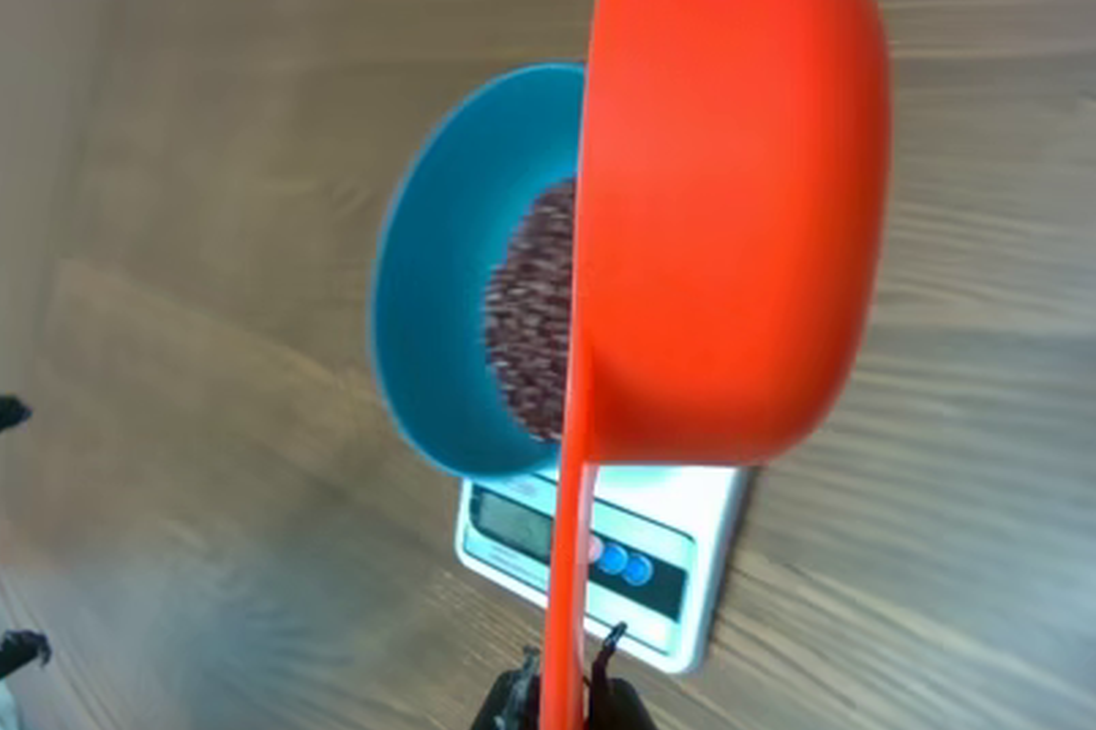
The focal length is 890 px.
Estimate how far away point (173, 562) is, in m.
0.692
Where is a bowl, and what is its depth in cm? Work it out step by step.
Pixel: (500, 151)
Edges: (456, 471), (486, 85)
Apparent size = √((486 - 456)² + (471 - 85)²) = 387 px
Real size ≈ 16.2 cm
Depth = focal length × real size / apparent size = 890 × 16.2 / 387 = 37.3 cm
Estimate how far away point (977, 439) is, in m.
0.328
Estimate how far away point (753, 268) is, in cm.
9.1
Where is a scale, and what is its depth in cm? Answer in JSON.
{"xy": [663, 518], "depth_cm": 38.4}
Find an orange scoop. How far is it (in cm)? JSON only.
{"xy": [737, 118], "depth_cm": 8.9}
